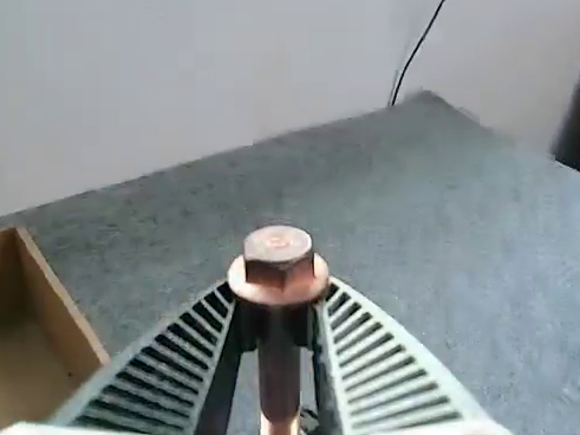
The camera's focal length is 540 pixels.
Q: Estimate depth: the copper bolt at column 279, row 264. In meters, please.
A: 0.112 meters
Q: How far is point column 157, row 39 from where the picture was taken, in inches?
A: 18.4 inches
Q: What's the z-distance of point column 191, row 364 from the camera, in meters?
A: 0.096 meters
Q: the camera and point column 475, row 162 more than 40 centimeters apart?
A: yes
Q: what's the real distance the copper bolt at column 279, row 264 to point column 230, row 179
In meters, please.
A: 0.429 meters
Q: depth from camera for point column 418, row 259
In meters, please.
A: 0.459 meters
